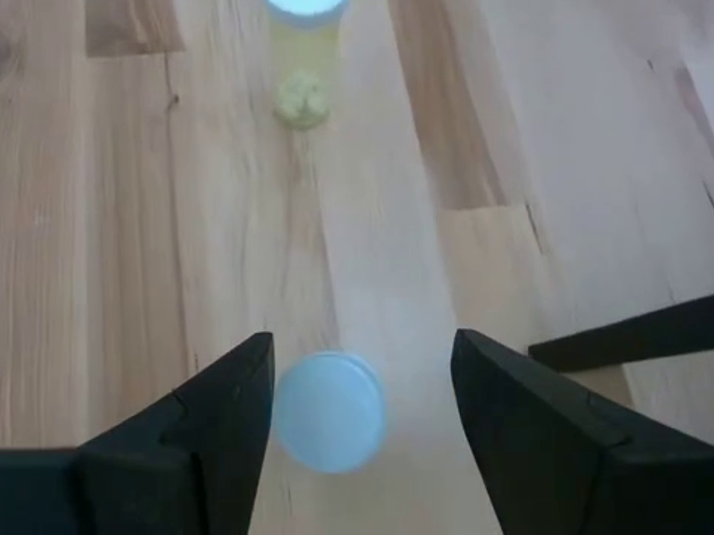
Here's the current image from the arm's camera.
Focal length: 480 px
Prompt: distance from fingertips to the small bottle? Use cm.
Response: roughly 11.0 cm

